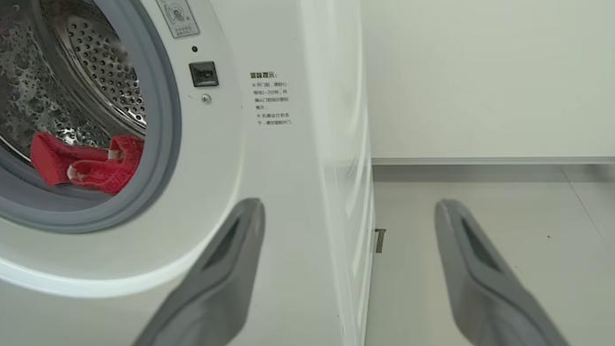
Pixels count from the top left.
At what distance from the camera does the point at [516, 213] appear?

Roughly 36.3 in.

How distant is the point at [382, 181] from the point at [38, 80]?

They're about 29.9 in apart.

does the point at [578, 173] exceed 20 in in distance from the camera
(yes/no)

Yes.

